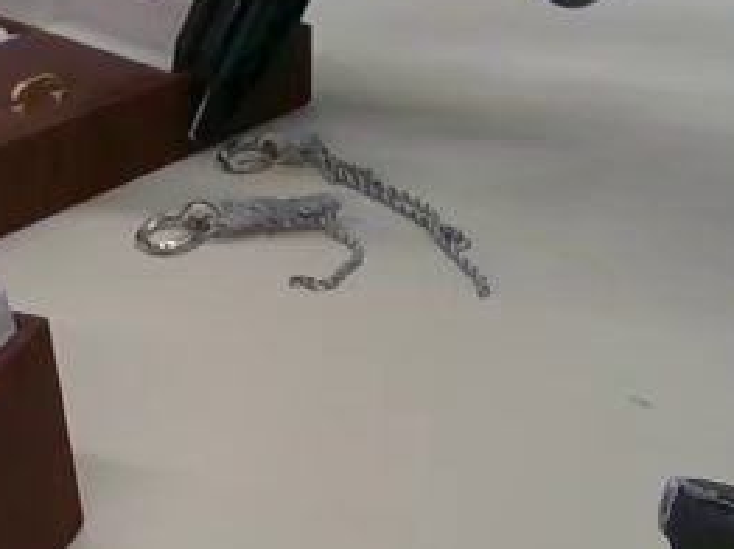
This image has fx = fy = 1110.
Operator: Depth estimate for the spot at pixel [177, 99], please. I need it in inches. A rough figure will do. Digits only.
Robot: 14
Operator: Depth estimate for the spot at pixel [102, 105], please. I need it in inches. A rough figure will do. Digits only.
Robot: 13
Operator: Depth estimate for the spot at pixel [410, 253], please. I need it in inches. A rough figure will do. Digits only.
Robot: 12
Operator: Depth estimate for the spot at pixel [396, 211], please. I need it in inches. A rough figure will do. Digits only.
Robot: 13
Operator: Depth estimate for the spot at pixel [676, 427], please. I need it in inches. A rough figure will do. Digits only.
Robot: 10
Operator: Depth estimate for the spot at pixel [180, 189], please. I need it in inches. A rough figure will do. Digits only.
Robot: 14
